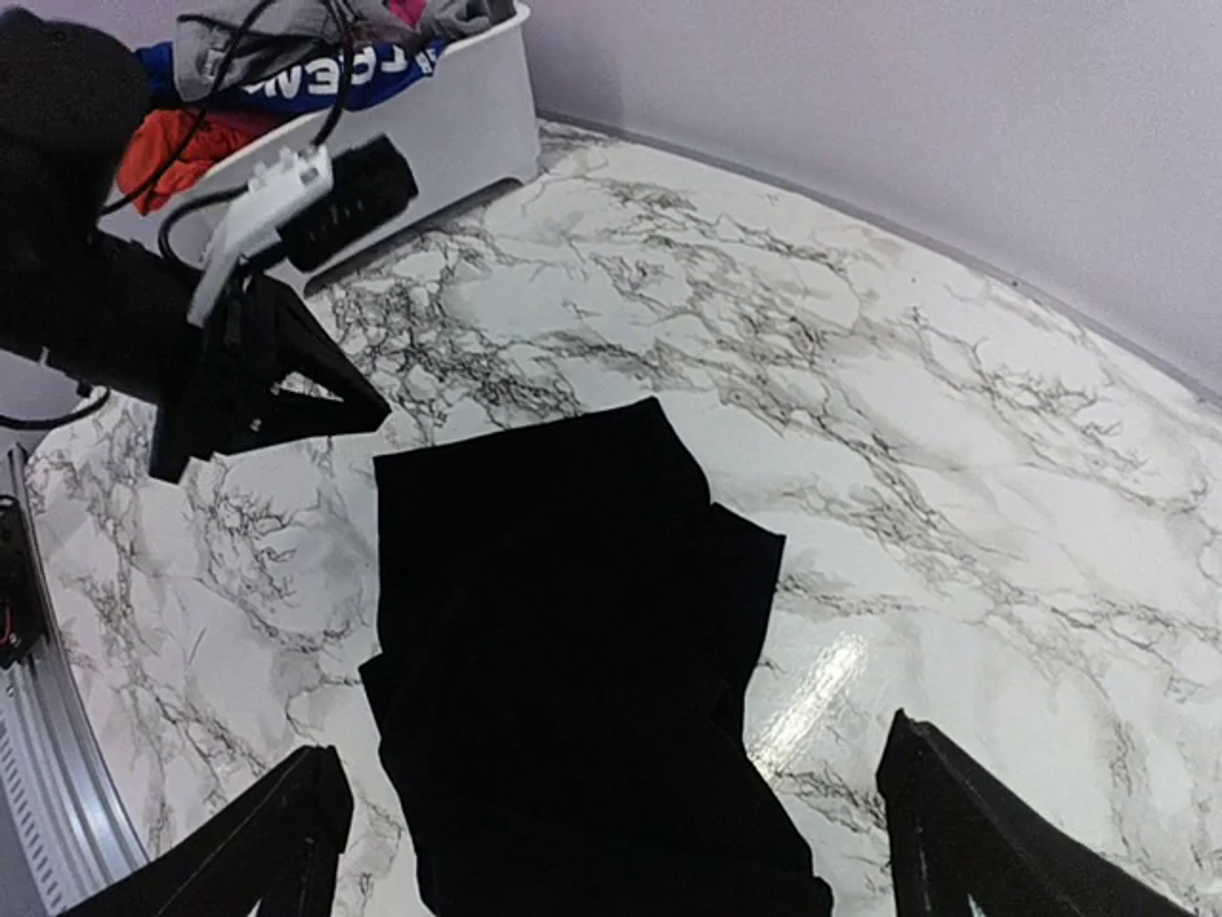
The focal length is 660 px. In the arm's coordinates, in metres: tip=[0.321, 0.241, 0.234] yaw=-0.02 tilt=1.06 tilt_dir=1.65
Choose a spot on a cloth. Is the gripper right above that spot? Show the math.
Cloth: at (575, 610)
Where the gripper would land: (683, 827)
Gap right in the picture ≈ -0.048 m
Gap up in the picture ≈ 0.113 m
Picture right, in the arm's axes = (cos(yaw), sin(yaw)) = (cos(-0.02), sin(-0.02)) = (1.000, -0.020)
Picture up, in the arm's axes = (-sin(yaw), cos(yaw)) = (0.020, 1.000)
Move = gap right × picture right + gap up × picture up = -0.048 × (1.000, -0.020) + 0.113 × (0.020, 1.000) = (-0.046, 0.114) m
Target = tip + move = (0.321, 0.241) + (-0.046, 0.114) = (0.275, 0.355) m
Length of the move = √((-0.046)² + 0.114²) = 0.123 m
Lined up (within 0.02 m)? 0.123 ≥ 0.02, so no
